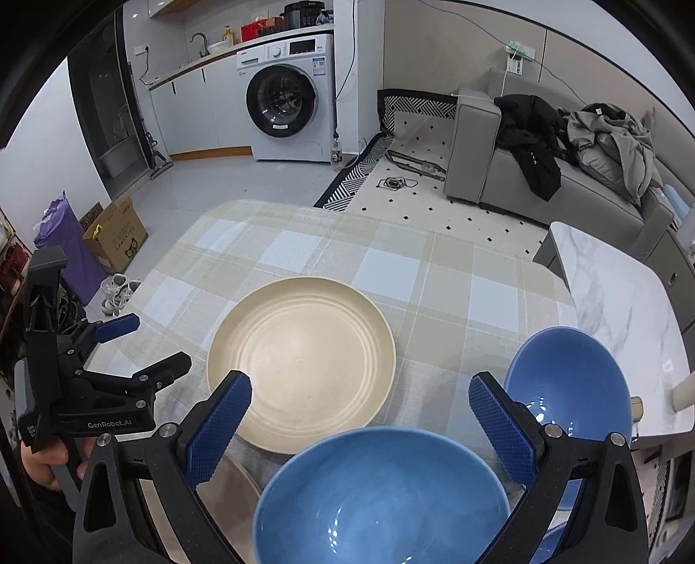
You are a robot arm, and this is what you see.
How far away from the viewer does the spot at (x=468, y=500) sit? Tell me briefly.
Around 15.1 centimeters.
Now find how far the spot at (x=371, y=179) is from the spot at (x=455, y=516). Tell me briefly.
Best guess: 157.4 centimeters.
I want to know how far the spot at (x=438, y=144) is from the camera. Answer in a sentence.
I'd estimate 176.4 centimeters.
depth check: the spot at (x=359, y=449) beyond the spot at (x=371, y=179)?
No
Looking at this photo, would you say the spot at (x=455, y=516) is nearer to the camera than the spot at (x=321, y=122)?
Yes
